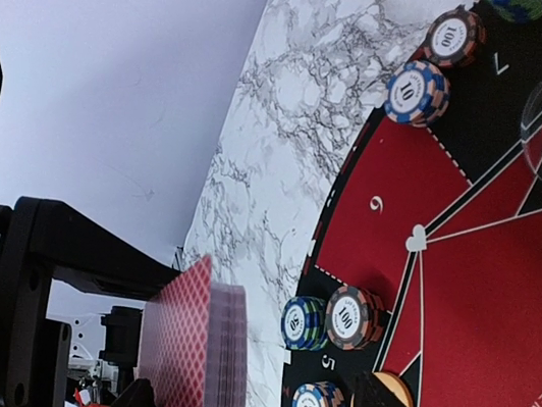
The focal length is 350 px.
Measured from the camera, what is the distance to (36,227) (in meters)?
0.095

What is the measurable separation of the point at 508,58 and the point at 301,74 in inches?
9.42

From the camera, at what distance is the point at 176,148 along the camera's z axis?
23.65 inches

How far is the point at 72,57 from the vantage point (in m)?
0.470

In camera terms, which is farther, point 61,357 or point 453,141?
point 453,141

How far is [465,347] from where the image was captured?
0.146 m

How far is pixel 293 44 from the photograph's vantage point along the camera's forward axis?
390 mm

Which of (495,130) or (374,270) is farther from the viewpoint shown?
(374,270)

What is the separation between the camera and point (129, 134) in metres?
0.561

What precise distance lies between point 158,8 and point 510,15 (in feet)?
1.650

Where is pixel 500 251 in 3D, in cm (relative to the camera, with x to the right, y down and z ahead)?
(11.0, 2.2, 14.2)

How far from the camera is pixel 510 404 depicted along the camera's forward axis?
0.375 ft

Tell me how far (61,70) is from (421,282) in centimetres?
57.3

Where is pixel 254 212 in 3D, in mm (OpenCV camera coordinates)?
(-19, 10, 398)

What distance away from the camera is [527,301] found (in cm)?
12.4

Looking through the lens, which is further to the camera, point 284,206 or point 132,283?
point 284,206

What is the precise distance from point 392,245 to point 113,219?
0.558 metres
